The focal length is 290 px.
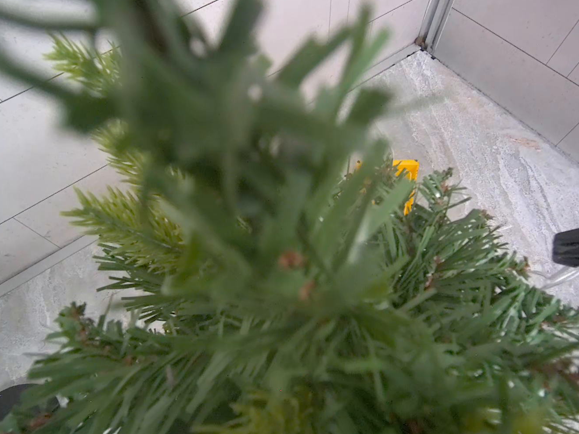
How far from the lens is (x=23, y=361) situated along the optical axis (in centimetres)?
36.4

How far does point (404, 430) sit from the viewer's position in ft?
0.199

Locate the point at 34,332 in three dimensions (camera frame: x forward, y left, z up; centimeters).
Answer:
(38.1, 34.8, -14.7)

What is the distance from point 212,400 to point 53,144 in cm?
42.9

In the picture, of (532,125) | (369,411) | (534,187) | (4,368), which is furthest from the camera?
(532,125)

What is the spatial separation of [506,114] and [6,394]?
82.3 centimetres

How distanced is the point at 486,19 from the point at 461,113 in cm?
18.2

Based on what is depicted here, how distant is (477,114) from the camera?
522mm

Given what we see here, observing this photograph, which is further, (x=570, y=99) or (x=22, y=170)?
(x=570, y=99)

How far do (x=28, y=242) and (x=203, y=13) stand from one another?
39.0 centimetres

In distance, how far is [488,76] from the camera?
59.9 centimetres

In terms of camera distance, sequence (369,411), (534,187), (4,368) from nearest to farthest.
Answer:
1. (369,411)
2. (4,368)
3. (534,187)

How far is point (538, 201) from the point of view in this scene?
1.456 feet

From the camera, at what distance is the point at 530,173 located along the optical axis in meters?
0.466

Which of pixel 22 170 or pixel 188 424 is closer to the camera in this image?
pixel 188 424

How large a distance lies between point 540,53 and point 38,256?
86.2 cm

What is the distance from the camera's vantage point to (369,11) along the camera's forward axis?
1.655ft

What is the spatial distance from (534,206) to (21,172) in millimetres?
701

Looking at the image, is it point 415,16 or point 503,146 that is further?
point 415,16

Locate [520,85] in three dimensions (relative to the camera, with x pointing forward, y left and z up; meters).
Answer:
(0.560, -0.417, 0.220)

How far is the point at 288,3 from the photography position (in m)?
0.425

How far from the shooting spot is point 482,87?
0.612 m

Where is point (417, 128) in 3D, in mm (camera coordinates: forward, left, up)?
(514, -215, 137)
